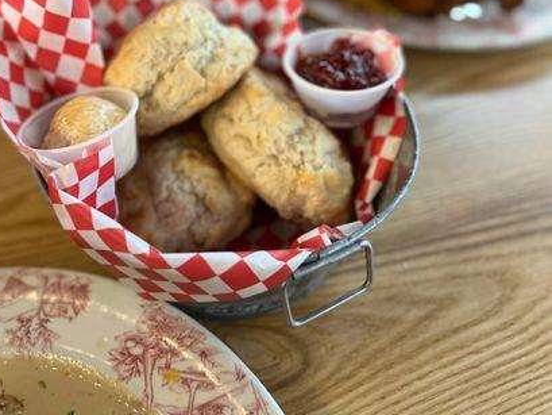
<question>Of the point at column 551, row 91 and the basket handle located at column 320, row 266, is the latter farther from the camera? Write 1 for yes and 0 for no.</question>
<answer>0</answer>
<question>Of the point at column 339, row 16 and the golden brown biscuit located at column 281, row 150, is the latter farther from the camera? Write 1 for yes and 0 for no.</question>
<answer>0</answer>
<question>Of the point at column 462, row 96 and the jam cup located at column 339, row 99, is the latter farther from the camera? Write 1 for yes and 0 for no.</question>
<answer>0</answer>
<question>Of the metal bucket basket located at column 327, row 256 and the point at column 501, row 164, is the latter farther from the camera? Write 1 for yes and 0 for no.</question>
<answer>1</answer>
